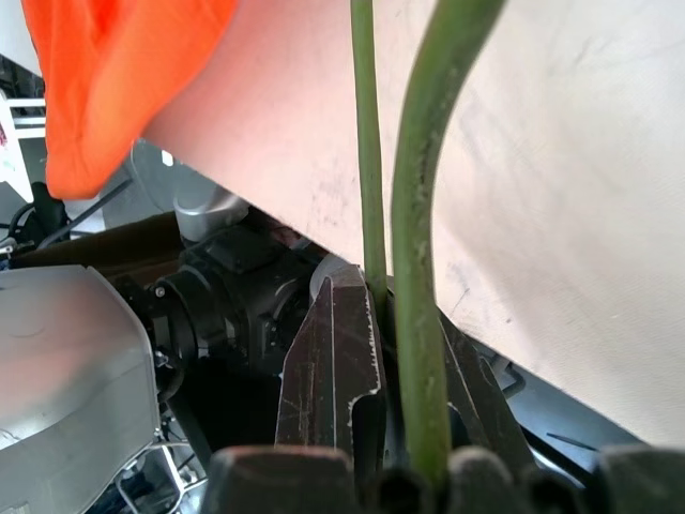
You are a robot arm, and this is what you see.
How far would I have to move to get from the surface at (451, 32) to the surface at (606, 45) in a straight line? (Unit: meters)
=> Best guess: 0.064 m.
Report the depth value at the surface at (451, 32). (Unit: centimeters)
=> About 6.1 cm.
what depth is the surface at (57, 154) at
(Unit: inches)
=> Somewhere near 11.4 in.
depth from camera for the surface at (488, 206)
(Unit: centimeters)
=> Estimated at 13.1 cm.
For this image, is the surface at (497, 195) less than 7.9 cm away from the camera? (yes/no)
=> No.
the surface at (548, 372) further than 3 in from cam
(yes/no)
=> Yes.
